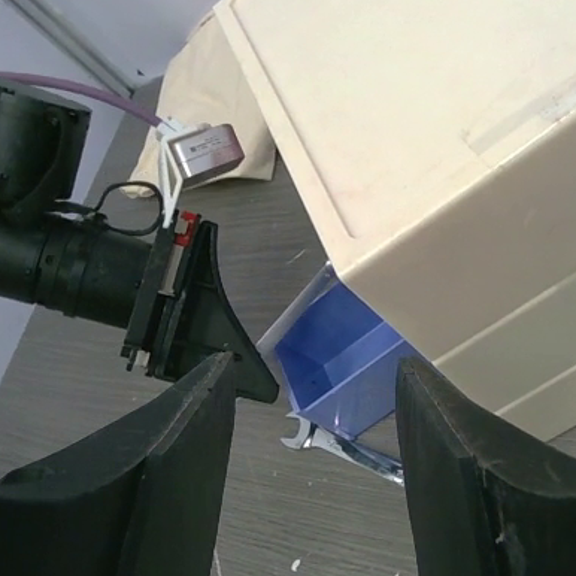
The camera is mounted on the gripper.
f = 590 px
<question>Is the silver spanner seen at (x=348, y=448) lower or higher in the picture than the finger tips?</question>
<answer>lower</answer>
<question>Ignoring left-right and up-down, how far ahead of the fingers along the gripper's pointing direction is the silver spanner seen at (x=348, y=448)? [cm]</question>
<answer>11.2</answer>
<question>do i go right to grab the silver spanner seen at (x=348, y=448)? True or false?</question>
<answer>true</answer>
